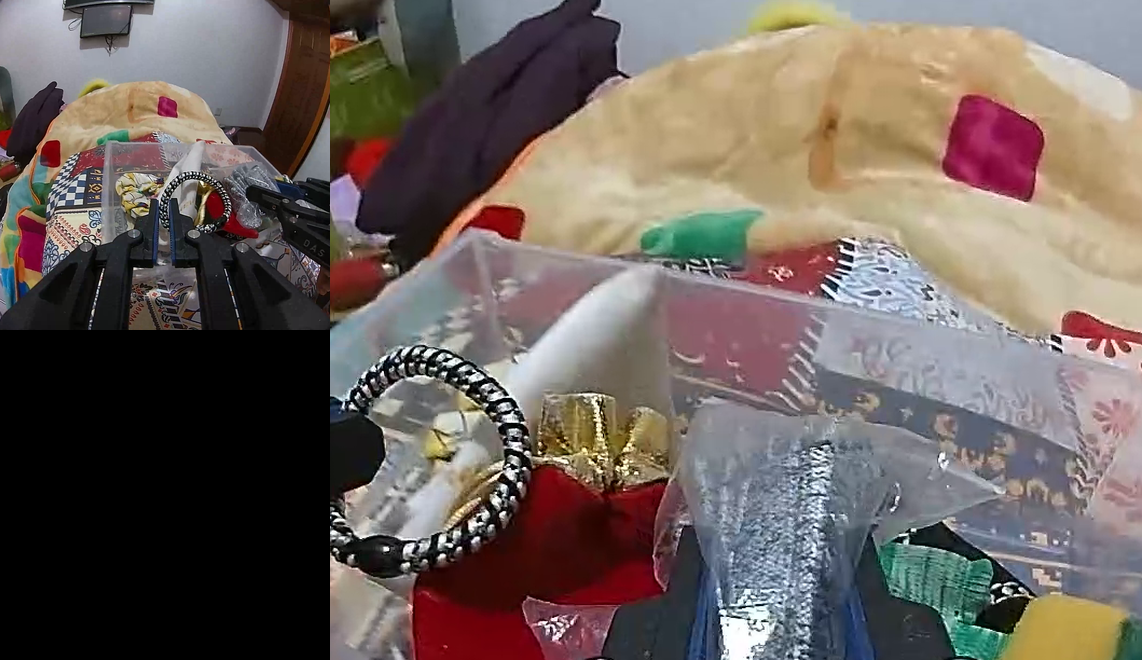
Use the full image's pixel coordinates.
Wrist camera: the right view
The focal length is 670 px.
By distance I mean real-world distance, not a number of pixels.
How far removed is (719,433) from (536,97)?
0.705 m

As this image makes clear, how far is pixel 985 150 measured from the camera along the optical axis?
21.12 inches

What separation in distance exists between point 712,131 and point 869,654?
0.584 meters

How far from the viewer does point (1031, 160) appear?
0.533 metres

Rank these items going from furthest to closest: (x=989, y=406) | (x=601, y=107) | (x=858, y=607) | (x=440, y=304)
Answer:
(x=601, y=107) → (x=440, y=304) → (x=989, y=406) → (x=858, y=607)

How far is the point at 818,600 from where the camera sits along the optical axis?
105 millimetres

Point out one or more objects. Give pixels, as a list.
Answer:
- clear plastic bin (1139, 450)

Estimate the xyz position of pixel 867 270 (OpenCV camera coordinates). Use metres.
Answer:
(0.079, -0.037, 0.398)

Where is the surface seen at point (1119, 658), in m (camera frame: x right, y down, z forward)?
(0.072, 0.060, 0.099)

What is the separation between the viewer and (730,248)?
455 mm

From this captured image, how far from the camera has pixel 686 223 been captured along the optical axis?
0.497 m

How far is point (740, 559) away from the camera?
11.3cm

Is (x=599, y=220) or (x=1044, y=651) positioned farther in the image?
(x=599, y=220)

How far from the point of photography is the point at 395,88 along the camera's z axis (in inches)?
56.68

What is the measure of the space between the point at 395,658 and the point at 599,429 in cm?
11.7

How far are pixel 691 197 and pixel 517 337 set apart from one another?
33.1cm

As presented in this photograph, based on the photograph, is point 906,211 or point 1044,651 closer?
point 1044,651

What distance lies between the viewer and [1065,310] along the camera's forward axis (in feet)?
1.407
